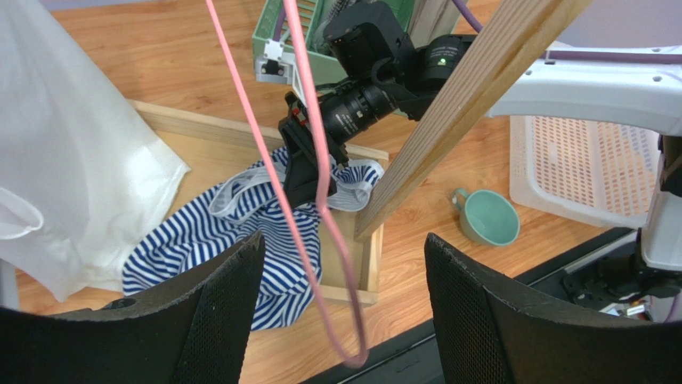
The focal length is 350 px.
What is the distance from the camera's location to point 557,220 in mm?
633

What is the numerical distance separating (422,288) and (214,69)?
514mm

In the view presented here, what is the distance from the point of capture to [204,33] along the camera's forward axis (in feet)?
2.080

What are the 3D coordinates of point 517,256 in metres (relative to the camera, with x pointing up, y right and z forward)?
(-0.105, 0.294, 0.589)

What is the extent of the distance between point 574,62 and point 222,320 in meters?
0.353

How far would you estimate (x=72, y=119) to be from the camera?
37.6 cm

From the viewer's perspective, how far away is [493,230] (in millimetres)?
575

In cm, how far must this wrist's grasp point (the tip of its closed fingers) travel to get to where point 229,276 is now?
5.7

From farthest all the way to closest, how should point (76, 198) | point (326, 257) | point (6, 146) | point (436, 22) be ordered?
point (436, 22), point (326, 257), point (76, 198), point (6, 146)

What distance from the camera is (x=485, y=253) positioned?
22.84 inches

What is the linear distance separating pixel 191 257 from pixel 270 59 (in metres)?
0.242

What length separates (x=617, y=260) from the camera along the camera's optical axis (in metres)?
0.568

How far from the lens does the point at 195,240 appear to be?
1.446 ft

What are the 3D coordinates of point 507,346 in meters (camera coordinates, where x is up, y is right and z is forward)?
(-0.032, 0.034, 0.073)

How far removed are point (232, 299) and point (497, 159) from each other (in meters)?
0.650

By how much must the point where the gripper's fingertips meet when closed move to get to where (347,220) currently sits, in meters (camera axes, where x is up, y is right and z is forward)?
(-0.021, 0.003, 0.398)

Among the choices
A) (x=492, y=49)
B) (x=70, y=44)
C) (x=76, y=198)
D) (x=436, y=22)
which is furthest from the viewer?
(x=436, y=22)

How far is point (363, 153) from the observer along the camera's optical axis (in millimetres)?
543

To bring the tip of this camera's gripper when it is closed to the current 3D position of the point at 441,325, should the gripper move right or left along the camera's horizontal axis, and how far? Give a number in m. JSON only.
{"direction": "right", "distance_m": 0.034}

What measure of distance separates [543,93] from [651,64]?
0.270ft

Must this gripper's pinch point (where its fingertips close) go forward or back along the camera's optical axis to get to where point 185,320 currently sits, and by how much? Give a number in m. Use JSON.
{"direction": "back", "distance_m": 0.073}

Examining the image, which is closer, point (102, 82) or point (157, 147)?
point (102, 82)

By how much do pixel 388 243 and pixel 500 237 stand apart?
181mm

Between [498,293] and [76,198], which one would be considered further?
[76,198]

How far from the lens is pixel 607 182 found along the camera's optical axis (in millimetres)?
666

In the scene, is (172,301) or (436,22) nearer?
(172,301)

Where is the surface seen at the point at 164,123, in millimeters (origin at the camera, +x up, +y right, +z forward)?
(109, -274, 521)
